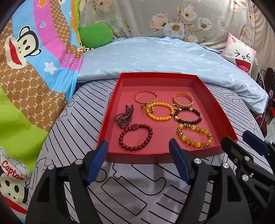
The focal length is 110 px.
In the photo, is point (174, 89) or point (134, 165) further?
point (174, 89)

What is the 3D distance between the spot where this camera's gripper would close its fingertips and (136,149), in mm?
57

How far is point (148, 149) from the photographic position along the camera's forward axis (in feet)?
0.59

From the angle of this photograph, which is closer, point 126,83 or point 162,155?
point 162,155

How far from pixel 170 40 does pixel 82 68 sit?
0.83 metres

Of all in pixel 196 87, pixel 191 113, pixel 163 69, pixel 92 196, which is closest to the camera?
pixel 92 196

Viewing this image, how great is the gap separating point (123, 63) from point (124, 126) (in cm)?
28.0

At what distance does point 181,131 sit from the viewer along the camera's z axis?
20.3cm

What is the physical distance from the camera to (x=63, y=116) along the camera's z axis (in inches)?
9.67

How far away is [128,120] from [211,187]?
217 mm

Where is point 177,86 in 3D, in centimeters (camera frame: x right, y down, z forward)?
(13.0, -8.3, 31.7)

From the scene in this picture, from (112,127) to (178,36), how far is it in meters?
1.11

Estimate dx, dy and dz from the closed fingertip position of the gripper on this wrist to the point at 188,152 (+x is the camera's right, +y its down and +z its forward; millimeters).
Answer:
(46, 2, -49)

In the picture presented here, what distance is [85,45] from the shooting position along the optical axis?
661mm

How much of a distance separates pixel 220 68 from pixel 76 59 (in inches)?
30.67

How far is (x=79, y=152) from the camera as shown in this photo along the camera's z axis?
0.18 meters

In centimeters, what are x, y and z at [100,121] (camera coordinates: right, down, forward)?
(-8.5, 2.1, 23.4)

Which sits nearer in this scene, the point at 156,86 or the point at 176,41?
the point at 156,86

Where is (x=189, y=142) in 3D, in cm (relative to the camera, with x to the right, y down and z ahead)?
(9.9, 5.7, 17.7)

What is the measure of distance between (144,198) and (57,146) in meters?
0.21

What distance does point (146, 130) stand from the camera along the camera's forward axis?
8.33 inches

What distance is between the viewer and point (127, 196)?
12.5 centimetres

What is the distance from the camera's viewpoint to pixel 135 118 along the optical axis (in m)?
0.24

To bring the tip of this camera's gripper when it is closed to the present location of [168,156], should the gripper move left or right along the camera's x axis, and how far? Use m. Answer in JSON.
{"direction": "right", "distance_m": 0.043}

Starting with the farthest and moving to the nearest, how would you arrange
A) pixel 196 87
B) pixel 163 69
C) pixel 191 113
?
pixel 163 69, pixel 196 87, pixel 191 113

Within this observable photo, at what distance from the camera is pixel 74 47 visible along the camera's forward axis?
0.46 metres

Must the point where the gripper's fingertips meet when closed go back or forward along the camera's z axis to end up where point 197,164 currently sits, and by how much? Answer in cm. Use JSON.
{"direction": "back", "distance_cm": 6.6}
